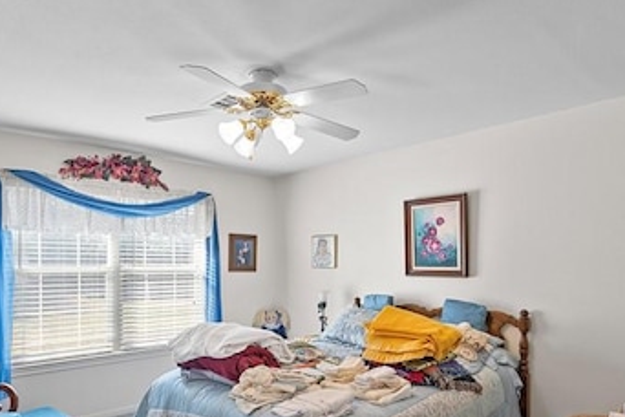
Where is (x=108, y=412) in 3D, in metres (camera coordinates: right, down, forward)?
(-1.88, 1.89, 3.98)

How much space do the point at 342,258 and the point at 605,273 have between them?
7.51 ft

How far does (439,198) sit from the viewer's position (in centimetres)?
389

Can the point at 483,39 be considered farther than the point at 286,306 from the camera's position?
No

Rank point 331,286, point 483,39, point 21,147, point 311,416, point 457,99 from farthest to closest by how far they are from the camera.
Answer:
point 331,286 → point 21,147 → point 457,99 → point 483,39 → point 311,416

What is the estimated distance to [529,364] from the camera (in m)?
3.27

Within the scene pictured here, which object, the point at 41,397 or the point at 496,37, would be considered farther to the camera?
the point at 41,397

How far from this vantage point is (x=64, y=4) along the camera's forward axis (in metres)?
1.96

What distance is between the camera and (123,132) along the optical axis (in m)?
3.72

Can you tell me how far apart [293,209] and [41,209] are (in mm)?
2538

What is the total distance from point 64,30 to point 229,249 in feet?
10.2

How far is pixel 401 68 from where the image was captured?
2.63m

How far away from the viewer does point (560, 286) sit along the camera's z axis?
3.22 meters

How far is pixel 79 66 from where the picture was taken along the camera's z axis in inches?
99.3

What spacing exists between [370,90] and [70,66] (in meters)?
1.68

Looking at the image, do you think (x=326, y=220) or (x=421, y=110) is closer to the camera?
(x=421, y=110)

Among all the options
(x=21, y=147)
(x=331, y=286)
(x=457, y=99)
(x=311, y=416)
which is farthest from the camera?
(x=331, y=286)

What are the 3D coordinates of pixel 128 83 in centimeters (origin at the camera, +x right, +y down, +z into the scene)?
(-107, -70, 273)

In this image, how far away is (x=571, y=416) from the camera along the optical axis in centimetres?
304

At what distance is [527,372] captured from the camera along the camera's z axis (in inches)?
128

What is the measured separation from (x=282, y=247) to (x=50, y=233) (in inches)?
96.7

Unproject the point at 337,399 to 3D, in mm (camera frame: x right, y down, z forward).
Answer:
(115, 928, 2133)

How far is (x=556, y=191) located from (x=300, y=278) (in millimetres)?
2737
